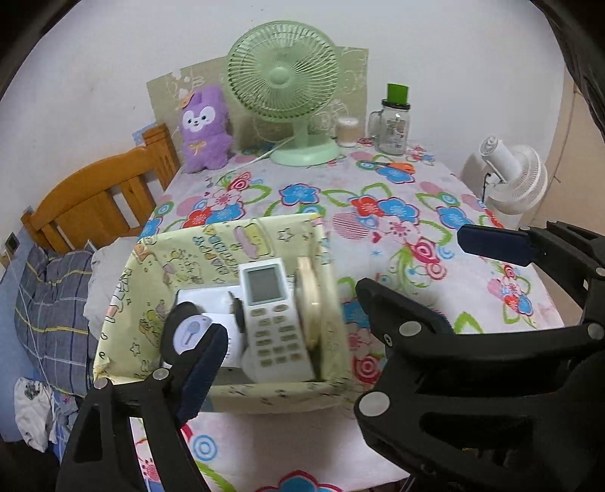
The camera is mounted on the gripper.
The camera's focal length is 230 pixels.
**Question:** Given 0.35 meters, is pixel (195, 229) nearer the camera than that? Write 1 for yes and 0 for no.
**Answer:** 1

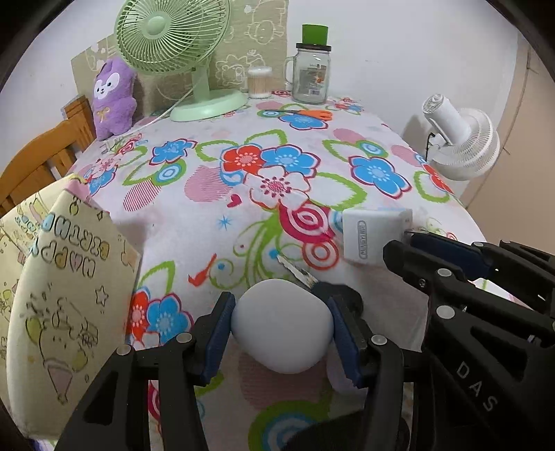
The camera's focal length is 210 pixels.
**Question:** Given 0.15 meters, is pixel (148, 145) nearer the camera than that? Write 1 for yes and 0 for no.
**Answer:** 0

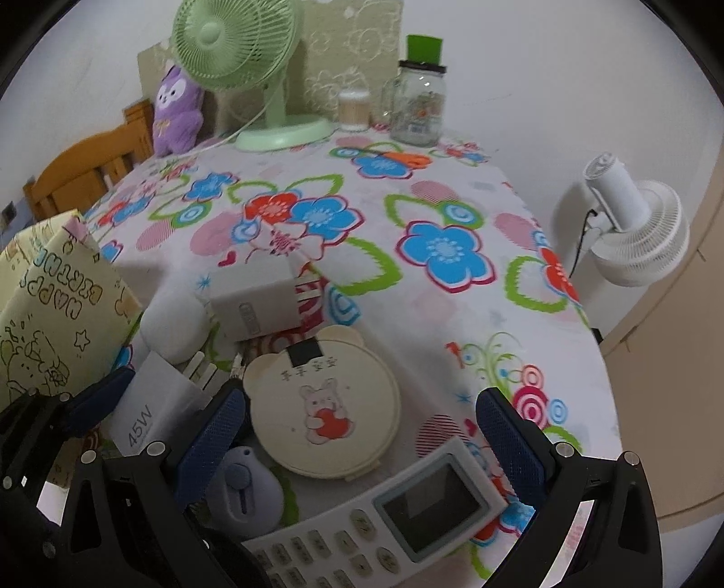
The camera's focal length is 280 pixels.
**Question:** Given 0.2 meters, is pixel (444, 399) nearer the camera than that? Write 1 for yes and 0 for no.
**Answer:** 1

